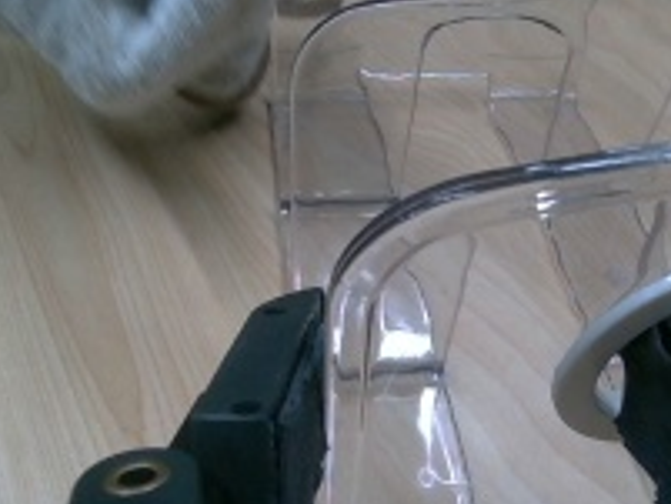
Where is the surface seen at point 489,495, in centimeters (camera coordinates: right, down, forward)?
(4.4, 7.0, 20.1)

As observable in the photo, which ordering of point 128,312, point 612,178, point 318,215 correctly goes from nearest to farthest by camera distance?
point 612,178 → point 128,312 → point 318,215

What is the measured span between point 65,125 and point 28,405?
140 mm

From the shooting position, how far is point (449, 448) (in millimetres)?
212

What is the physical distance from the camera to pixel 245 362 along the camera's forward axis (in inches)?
3.27

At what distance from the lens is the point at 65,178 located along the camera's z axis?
296mm

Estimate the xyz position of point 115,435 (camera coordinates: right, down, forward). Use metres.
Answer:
(-0.063, 0.053, 0.215)

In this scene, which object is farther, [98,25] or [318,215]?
[318,215]

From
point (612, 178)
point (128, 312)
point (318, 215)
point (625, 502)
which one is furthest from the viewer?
point (318, 215)

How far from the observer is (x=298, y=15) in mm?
394

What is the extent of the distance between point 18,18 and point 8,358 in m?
0.12

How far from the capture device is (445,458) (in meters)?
0.21

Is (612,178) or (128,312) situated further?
(128,312)

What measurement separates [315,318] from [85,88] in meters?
0.19

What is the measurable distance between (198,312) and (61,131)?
0.386 feet

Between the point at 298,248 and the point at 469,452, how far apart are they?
0.10m

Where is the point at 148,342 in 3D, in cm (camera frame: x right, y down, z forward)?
(-5.9, 2.9, 24.0)

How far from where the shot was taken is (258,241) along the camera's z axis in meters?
0.27

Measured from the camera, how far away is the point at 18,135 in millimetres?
315

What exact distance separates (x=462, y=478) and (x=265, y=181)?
14.6 centimetres

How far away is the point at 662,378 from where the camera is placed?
3.30 inches

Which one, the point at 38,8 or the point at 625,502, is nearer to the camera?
the point at 625,502

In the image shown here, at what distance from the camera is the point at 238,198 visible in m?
0.29
